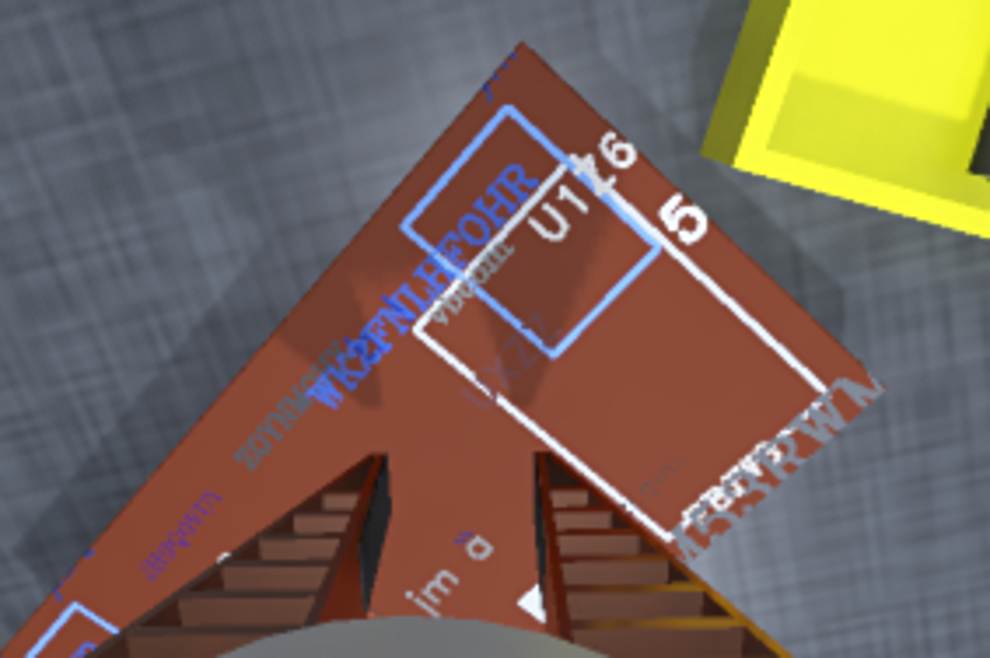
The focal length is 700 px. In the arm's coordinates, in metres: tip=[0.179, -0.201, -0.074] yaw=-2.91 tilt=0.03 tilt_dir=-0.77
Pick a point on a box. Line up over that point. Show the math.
Box: at (484, 369)
Where the gripper would land: (467, 436)
Gap right in the image ~ 0.005 m
Gap up in the image ~ 0.019 m
Image right, in the arm's axes = (cos(yaw), sin(yaw)) = (cos(-2.91), sin(-2.91)) = (-0.973, -0.230)
Image up, in the arm's axes = (-sin(yaw), cos(yaw)) = (0.230, -0.973)
Move = gap right * image right + gap up * image up = 0.005 * (-0.973, -0.230) + 0.019 * (0.230, -0.973) = (0.000, -0.020) m
Target = tip + move = (0.179, -0.201) + (0.000, -0.020) = (0.179, -0.221) m
Distance to move = sqrt(0.000**2 + (-0.020)**2) = 0.02000 m
Lined up before moving (within 0.02 m)? 0.02000 >= 0.02, so no
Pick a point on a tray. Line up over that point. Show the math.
Tray: at (939, 29)
Where the gripper would land: (467, 436)
Gap right in the image ~ 0.122 m
Gap up in the image ~ 0.103 m
Image right, in the arm's axes = (cos(yaw), sin(yaw)) = (cos(-2.91), sin(-2.91)) = (-0.973, -0.230)
Image up, in the arm's axes = (-sin(yaw), cos(yaw)) = (0.230, -0.973)
Move = gap right * image right + gap up * image up = 0.122 * (-0.973, -0.230) + 0.103 * (0.230, -0.973) = (-0.095, -0.128) m
Target = tip + move = (0.179, -0.201) + (-0.095, -0.128) = (0.084, -0.329) m
Distance to move = sqrt((-0.095)**2 + (-0.128)**2) = 0.159 m
Lined up before moving (within 0.02 m)? 0.159 >= 0.02, so no
